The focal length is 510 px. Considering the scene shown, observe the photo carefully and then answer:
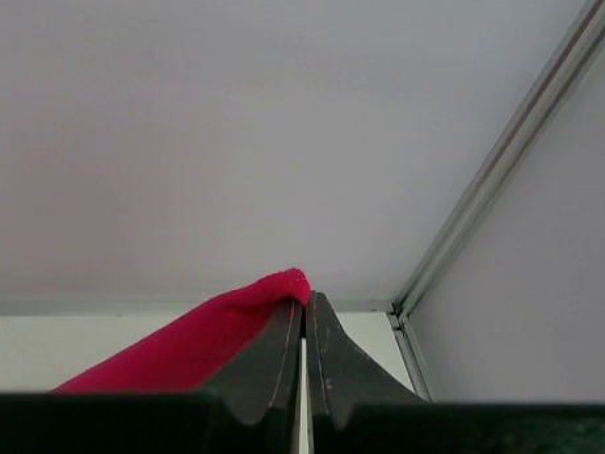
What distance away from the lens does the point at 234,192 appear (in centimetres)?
63.1

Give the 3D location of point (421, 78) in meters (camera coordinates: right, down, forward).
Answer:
(0.134, -0.167, 0.579)

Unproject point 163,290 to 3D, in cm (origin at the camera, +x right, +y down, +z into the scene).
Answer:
(-19.8, 9.1, 72.7)

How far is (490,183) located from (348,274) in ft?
0.83

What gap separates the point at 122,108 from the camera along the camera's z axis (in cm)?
52.0

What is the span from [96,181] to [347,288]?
42.3cm

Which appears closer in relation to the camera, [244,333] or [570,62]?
[244,333]

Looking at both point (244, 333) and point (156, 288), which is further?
point (156, 288)

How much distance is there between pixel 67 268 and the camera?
65.3cm

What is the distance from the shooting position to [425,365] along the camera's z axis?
32.19 inches

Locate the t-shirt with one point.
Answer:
(188, 343)

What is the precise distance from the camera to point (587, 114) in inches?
22.41

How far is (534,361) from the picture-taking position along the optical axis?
621 millimetres

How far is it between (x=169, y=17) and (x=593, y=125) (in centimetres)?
45.6

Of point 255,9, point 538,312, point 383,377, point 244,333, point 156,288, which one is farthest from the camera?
point 156,288

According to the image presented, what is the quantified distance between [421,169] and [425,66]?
5.98 inches

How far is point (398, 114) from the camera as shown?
607 mm

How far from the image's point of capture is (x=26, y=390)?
23.53 inches
